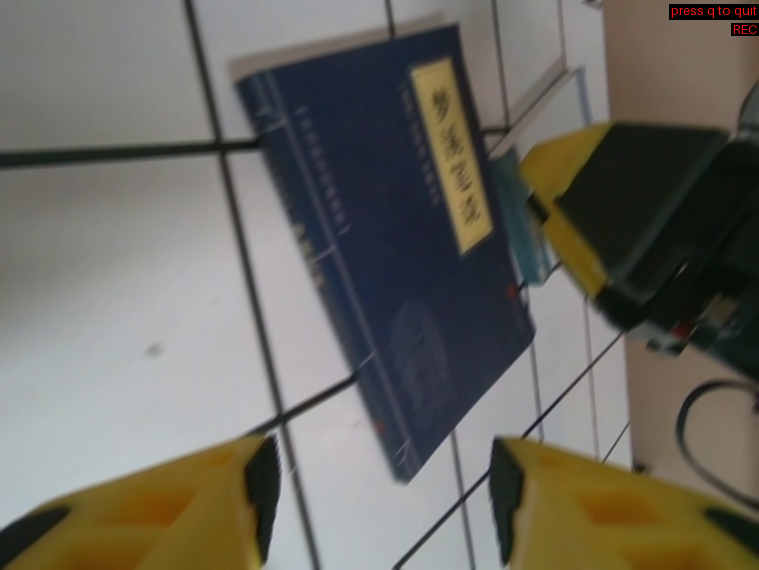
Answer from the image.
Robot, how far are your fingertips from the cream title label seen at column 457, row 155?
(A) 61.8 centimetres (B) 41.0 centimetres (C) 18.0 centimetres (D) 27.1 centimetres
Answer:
C
